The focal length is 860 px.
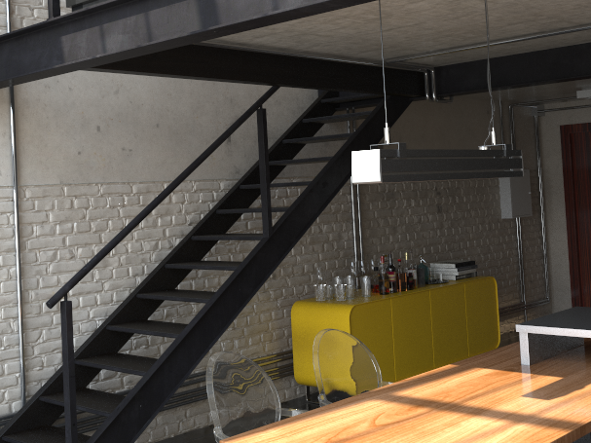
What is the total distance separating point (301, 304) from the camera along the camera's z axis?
6.63 metres

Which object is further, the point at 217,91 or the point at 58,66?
the point at 217,91

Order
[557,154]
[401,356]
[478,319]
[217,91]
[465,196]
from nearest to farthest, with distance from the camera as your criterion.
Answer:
[217,91], [401,356], [478,319], [465,196], [557,154]

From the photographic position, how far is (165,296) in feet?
17.1

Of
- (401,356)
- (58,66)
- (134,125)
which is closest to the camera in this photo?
(58,66)

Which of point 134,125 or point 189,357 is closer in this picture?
point 189,357

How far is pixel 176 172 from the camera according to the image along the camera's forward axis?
19.4ft

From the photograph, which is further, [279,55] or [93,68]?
[279,55]

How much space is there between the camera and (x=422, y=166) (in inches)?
128

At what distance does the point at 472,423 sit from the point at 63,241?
9.46ft

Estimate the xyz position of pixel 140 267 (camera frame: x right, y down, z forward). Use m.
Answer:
(-1.02, 0.30, 5.67)

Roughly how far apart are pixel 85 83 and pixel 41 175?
0.68 meters

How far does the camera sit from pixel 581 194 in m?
10.1

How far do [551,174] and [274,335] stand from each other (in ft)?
16.2

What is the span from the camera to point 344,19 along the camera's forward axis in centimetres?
440

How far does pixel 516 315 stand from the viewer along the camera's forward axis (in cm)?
969

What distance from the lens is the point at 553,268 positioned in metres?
10.3

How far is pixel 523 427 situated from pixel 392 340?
3.54 metres

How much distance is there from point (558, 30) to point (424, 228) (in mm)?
3465

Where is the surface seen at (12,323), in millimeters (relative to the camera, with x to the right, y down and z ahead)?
(-1645, 597, 4937)

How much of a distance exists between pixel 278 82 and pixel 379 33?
2.27 ft

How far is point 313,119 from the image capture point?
6557 millimetres

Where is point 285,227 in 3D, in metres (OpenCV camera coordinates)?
(-0.06, 0.03, 5.40)
